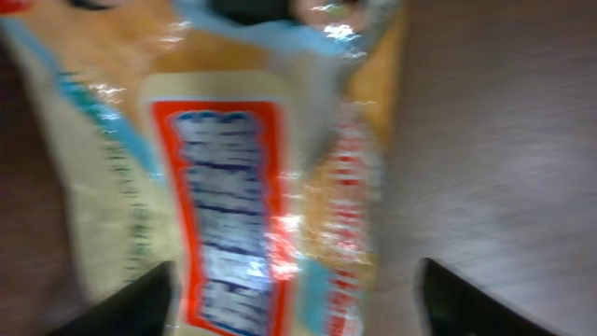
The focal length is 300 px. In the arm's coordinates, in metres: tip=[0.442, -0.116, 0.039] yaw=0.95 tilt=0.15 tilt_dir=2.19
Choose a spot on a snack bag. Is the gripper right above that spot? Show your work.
Snack bag: at (215, 101)
Spot straight below the gripper: (296, 273)
Offset right in the image ≈ -0.023 m
Offset up in the image ≈ 0.053 m
Image right, in the arm's axes = (cos(yaw), sin(yaw)) = (cos(0.95), sin(0.95)) = (0.582, 0.813)
Image up, in the arm's axes = (-sin(yaw), cos(yaw)) = (-0.813, 0.582)
Move = offset right · image right + offset up · image up = -0.023 · (0.582, 0.813) + 0.053 · (-0.813, 0.582) = (-0.056, 0.012) m
Goal = tip + move = (0.442, -0.116) + (-0.056, 0.012) = (0.386, -0.104) m
Distance to move = √((-0.056)² + 0.012²) = 0.057 m
Lined up (within 0.02 m)? 0.057 ≥ 0.02, so no
